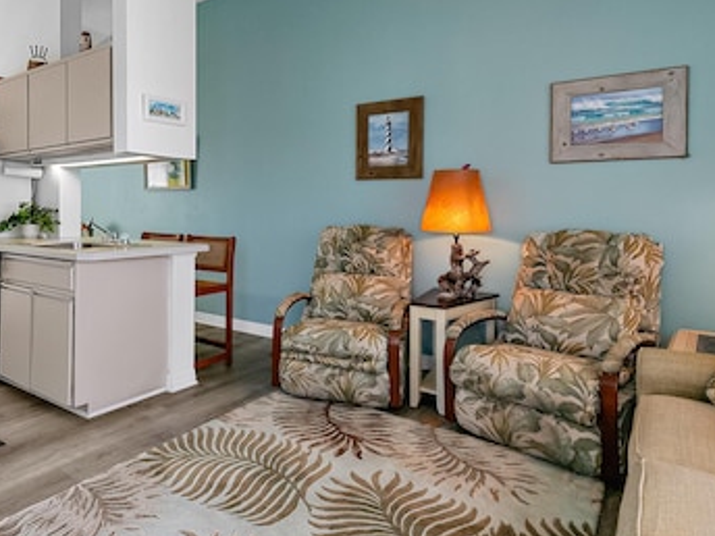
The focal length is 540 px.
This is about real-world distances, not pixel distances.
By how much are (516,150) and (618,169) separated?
0.53 metres

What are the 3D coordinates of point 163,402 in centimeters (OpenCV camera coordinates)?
(-111, 75, 299)

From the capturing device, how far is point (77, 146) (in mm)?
2925

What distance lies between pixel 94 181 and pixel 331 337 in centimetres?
393

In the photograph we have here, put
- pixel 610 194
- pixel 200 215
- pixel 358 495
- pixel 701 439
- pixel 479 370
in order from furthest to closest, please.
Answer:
1. pixel 200 215
2. pixel 610 194
3. pixel 479 370
4. pixel 358 495
5. pixel 701 439

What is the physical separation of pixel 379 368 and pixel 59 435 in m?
1.66

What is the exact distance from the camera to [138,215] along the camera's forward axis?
5270 millimetres

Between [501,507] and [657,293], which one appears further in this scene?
[657,293]

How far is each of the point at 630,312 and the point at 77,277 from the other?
2664mm

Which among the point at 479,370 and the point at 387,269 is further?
the point at 387,269

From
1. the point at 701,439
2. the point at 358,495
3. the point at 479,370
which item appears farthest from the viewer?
the point at 479,370

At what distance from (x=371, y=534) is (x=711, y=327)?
7.08ft

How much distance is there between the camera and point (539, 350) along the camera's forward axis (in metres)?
2.92

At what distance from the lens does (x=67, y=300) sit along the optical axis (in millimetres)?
2547

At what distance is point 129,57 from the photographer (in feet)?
8.45

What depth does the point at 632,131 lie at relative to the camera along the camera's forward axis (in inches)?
127

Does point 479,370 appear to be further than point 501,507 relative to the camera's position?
Yes

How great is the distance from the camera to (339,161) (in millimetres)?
4035

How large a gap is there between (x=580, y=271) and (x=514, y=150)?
2.80 feet

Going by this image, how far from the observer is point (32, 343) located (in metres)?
2.74

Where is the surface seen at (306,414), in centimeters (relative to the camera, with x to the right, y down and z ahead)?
(-30, 77, 299)

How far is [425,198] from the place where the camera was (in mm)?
3761

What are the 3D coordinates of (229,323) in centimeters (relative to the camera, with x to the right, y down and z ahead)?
(-90, 38, 371)
